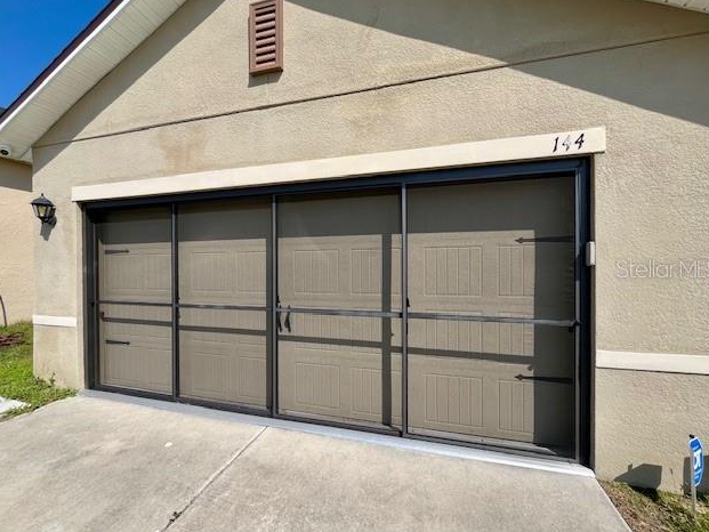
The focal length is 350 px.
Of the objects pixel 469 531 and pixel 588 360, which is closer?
pixel 469 531

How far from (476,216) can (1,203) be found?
32.1ft

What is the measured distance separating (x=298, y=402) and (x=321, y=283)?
1.32 meters

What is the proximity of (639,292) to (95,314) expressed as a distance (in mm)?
6005

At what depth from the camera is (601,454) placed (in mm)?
2760

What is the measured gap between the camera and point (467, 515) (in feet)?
7.71

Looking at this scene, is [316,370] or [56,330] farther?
[56,330]

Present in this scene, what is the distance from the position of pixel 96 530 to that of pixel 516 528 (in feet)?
8.87

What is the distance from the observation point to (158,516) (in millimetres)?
2367

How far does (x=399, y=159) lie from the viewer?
10.5 ft

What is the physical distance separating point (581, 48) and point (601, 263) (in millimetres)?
1722

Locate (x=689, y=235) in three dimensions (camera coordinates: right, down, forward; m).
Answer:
(2.48, -0.22, 2.57)

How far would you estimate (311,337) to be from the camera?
3.78 m

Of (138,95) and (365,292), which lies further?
(138,95)

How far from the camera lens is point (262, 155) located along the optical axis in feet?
12.1

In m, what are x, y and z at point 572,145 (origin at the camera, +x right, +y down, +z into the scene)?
(1.74, -0.96, 2.78)

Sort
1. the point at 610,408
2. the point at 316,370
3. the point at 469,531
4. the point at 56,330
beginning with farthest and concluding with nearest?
the point at 56,330
the point at 316,370
the point at 610,408
the point at 469,531

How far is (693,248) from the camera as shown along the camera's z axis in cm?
257

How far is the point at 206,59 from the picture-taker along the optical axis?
3.98 metres

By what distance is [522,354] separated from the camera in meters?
3.12

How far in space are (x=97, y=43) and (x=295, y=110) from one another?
8.36 ft

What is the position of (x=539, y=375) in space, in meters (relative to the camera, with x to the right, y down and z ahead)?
(1.64, 0.97, 3.08)

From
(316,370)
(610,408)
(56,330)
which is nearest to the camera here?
(610,408)
